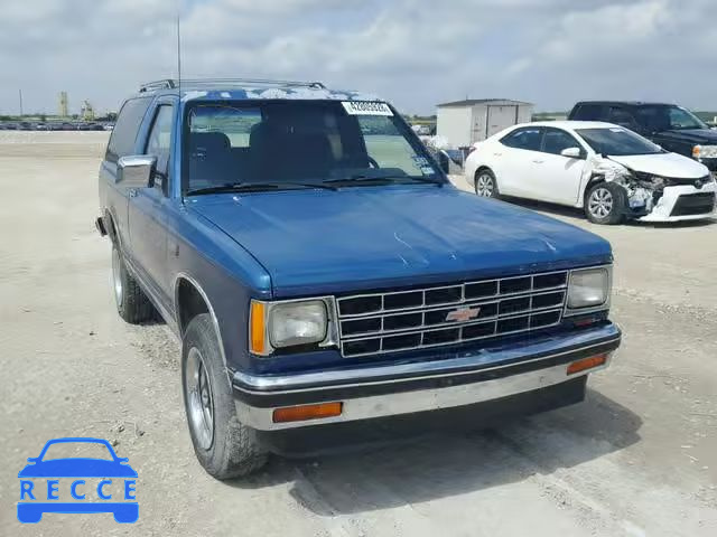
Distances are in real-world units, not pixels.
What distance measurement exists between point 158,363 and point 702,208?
904 centimetres

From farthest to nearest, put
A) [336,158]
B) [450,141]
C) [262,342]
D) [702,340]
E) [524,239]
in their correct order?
1. [450,141]
2. [702,340]
3. [336,158]
4. [524,239]
5. [262,342]

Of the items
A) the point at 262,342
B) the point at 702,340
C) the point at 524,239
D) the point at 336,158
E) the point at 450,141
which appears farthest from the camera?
the point at 450,141

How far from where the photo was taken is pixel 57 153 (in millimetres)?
29344

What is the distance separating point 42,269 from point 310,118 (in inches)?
193

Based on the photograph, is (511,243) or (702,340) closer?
(511,243)

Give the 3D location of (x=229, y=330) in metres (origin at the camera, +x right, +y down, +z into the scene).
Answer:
(-0.55, 0.27, 3.05)

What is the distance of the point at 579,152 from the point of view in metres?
11.5

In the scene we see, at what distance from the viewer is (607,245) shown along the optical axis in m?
3.53

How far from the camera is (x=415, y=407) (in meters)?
3.03

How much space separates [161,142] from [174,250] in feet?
3.51

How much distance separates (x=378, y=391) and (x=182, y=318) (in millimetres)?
1457

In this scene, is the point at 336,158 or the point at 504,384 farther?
the point at 336,158

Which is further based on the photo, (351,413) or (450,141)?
(450,141)

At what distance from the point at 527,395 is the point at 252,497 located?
1.39 metres

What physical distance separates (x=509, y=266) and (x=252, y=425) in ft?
4.29

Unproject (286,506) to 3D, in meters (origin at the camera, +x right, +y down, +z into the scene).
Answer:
(-0.34, 1.11, 3.32)

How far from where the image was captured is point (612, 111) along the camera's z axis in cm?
1508

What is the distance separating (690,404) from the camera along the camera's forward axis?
4.46m

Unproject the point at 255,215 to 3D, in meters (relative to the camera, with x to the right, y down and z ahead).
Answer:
(-0.52, -0.27, 3.61)

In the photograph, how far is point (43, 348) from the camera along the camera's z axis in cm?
545

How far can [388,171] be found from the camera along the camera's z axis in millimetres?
4566

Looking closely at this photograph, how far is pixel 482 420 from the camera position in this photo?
328cm
